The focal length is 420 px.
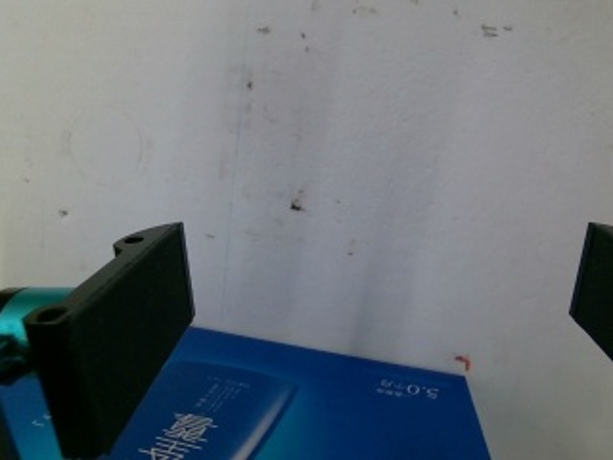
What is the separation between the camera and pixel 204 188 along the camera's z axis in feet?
0.856

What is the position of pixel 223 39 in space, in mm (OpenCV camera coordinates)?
(-48, -112, 248)

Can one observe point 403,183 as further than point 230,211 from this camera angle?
No

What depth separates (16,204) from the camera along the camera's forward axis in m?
0.291

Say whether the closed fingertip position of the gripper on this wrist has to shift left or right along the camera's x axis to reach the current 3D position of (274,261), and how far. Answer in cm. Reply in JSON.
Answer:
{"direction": "left", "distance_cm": 3.9}

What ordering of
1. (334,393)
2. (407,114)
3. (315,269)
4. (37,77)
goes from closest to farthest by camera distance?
(334,393) → (407,114) → (315,269) → (37,77)

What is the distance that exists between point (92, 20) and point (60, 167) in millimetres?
93

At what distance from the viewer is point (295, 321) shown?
258 millimetres

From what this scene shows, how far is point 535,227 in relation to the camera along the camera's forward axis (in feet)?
0.730

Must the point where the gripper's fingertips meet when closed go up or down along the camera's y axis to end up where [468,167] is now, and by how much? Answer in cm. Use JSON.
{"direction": "up", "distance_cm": 4.3}

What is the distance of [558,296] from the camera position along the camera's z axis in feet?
0.735

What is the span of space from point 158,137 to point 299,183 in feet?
0.305

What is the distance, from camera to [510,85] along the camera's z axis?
217 mm

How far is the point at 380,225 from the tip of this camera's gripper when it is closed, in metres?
0.131

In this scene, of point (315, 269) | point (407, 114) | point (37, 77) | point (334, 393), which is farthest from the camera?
point (37, 77)

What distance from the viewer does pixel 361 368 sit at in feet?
0.779

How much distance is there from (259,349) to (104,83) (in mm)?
189

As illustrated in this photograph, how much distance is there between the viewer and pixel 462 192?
0.750ft

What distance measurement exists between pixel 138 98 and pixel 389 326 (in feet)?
0.676

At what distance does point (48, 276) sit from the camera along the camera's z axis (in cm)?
29.2

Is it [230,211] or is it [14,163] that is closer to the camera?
[230,211]

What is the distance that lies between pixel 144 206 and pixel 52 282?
8.7 cm

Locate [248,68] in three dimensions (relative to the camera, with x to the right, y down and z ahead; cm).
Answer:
(-3.3, -9.5, 24.7)

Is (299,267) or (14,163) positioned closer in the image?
(299,267)

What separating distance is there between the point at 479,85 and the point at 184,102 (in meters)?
0.172

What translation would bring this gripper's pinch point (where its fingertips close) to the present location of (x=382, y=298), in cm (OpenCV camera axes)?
(2.5, 3.3, 13.3)

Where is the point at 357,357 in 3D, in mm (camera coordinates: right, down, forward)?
(31, 78, 252)
